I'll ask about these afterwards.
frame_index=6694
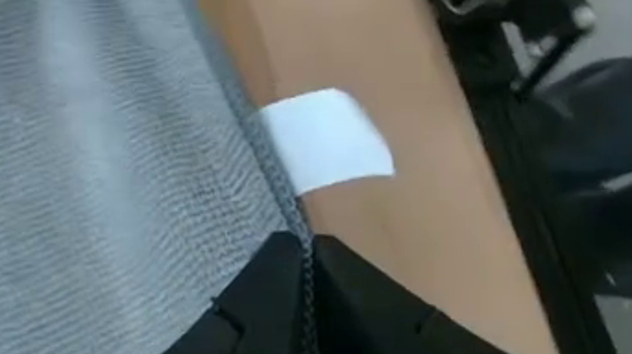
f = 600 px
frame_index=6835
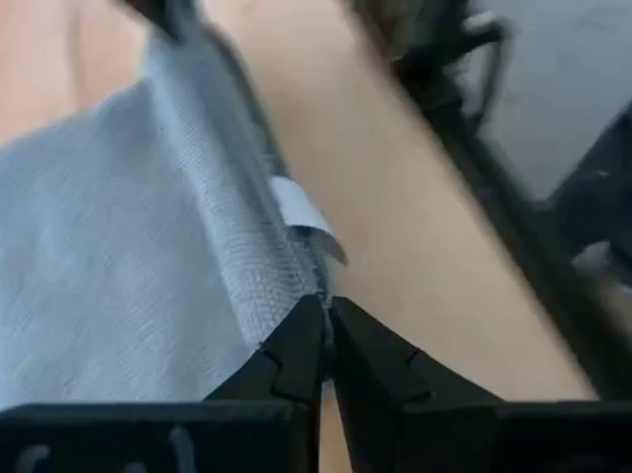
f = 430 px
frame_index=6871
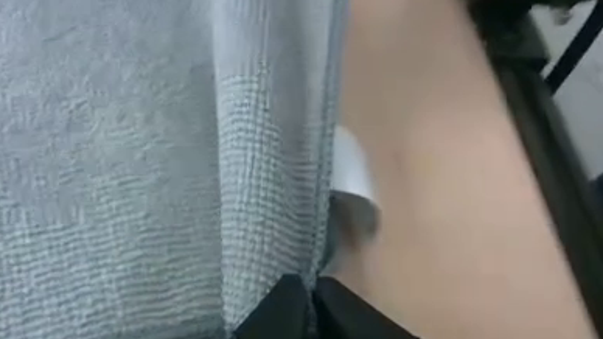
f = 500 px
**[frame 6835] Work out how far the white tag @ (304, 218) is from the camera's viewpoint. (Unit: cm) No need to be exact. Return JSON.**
{"estimate_cm": 11}

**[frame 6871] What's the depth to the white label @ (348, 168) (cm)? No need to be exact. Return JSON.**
{"estimate_cm": 13}

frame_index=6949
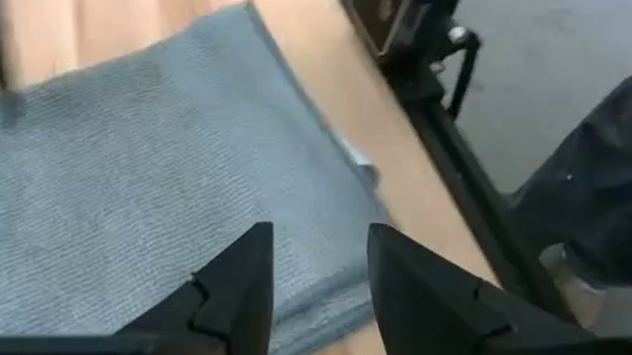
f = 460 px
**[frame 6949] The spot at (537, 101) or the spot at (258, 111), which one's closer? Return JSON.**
{"estimate": "spot at (258, 111)"}

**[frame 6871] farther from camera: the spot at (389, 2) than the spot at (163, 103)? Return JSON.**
{"estimate": true}

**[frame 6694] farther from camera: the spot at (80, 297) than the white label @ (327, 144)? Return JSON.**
{"estimate": false}

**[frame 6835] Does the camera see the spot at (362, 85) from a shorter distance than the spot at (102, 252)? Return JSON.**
{"estimate": false}

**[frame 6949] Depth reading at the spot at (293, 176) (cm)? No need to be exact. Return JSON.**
{"estimate_cm": 19}

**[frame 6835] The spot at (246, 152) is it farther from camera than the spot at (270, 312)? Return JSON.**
{"estimate": true}

